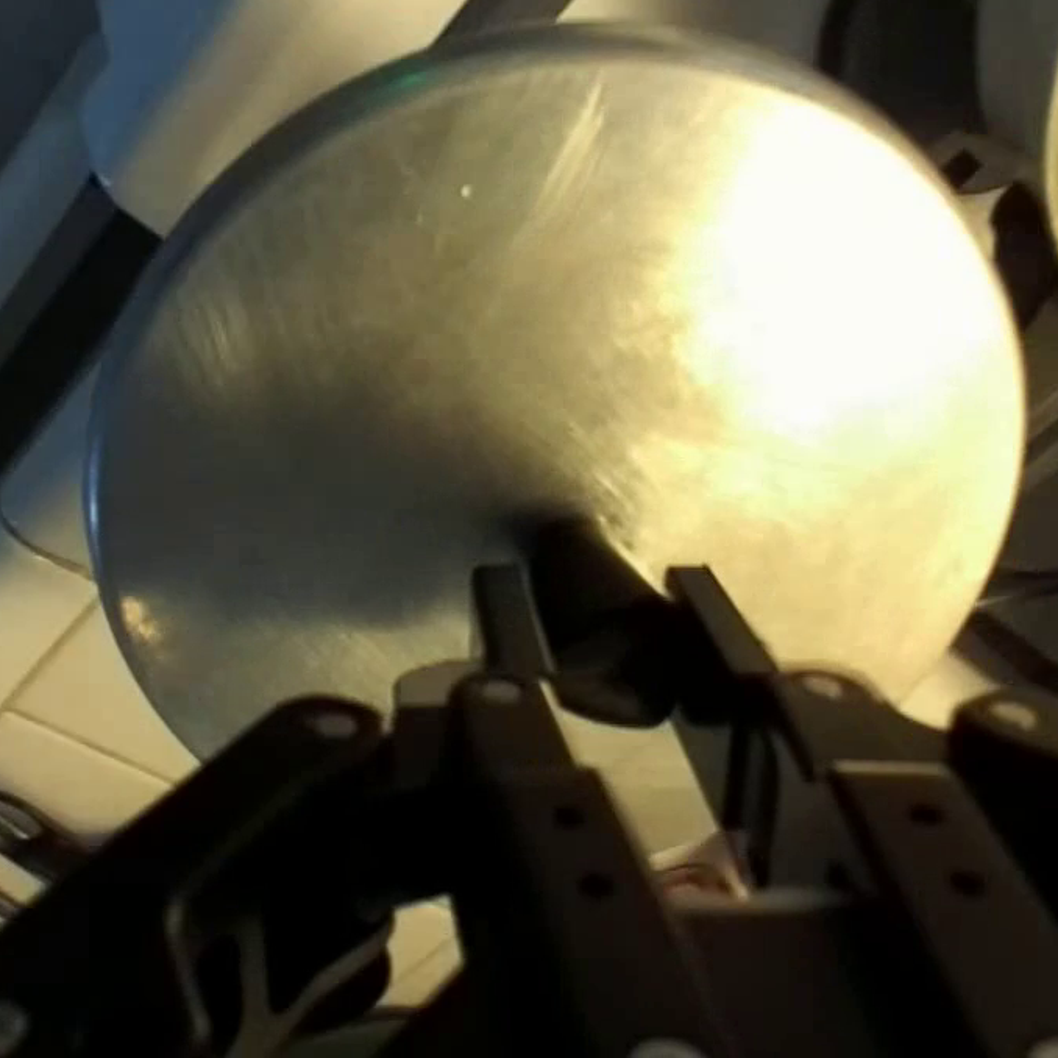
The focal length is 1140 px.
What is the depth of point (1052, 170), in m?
0.23
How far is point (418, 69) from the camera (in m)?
0.16
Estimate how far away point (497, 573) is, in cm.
16.1
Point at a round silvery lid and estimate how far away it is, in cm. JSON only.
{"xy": [579, 283], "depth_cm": 16.6}
